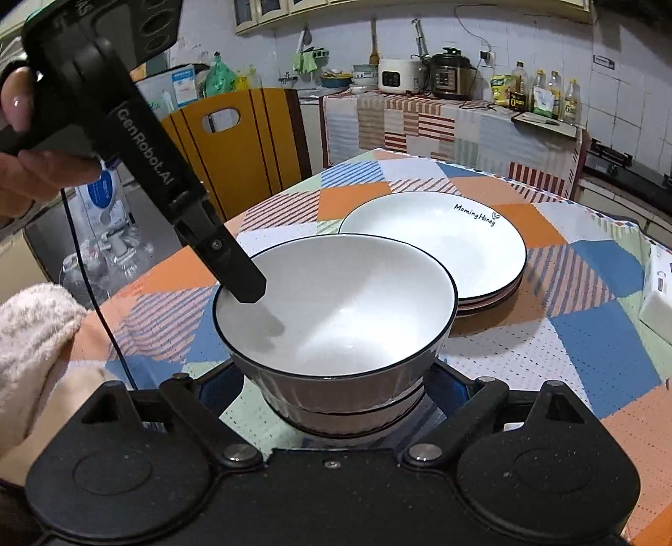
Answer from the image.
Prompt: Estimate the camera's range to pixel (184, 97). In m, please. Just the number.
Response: 1.050

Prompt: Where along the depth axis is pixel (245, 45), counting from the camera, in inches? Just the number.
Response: 74.6

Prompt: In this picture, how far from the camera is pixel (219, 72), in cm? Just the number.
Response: 188.1

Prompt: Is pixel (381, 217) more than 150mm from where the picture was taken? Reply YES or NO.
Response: YES

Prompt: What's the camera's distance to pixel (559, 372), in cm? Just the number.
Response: 22.4

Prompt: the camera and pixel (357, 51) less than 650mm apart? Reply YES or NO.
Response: NO

